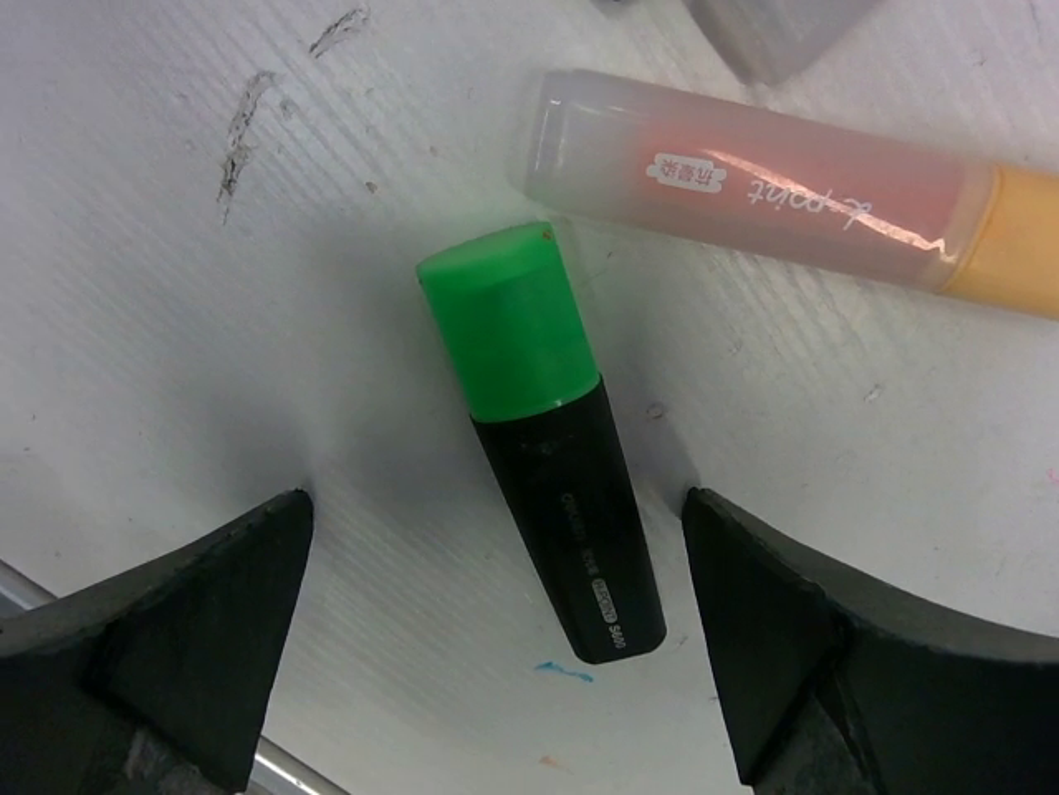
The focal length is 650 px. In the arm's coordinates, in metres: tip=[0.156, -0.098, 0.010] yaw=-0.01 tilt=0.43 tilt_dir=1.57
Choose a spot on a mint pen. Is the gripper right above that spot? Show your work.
Mint pen: pixel (498, 290)
Spot straight below the gripper: (505, 500)
Error right in the picture ≈ 0.000 m
Error up in the picture ≈ 0.054 m
Picture right, in the arm's axes = (cos(yaw), sin(yaw)) = (cos(-0.01), sin(-0.01)) = (1.000, -0.010)
Picture up, in the arm's axes = (-sin(yaw), cos(yaw)) = (0.010, 1.000)
Move = error right × picture right + error up × picture up = 0.000 × (1.000, -0.010) + 0.054 × (0.010, 1.000) = (0.001, 0.054) m
Goal = tip + move = (0.156, -0.098) + (0.001, 0.054) = (0.157, -0.044) m
Length of the move = √(0.001² + 0.054²) = 0.054 m
Lined up (within 0.02 m)? 0.054 ≥ 0.02, so no
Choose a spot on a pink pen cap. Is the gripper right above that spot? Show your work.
Pink pen cap: pixel (718, 173)
Spot straight below the gripper: (505, 500)
Error right in the picture ≈ 0.037 m
Error up in the picture ≈ 0.074 m
Picture right, in the arm's axes = (cos(yaw), sin(yaw)) = (cos(-0.01), sin(-0.01)) = (1.000, -0.010)
Picture up, in the arm's axes = (-sin(yaw), cos(yaw)) = (0.010, 1.000)
Move = error right × picture right + error up × picture up = 0.037 × (1.000, -0.010) + 0.074 × (0.010, 1.000) = (0.038, 0.074) m
Goal = tip + move = (0.156, -0.098) + (0.038, 0.074) = (0.194, -0.024) m
Length of the move = √(0.038² + 0.074²) = 0.083 m
Lined up (within 0.02 m)? 0.083 ≥ 0.02, so no
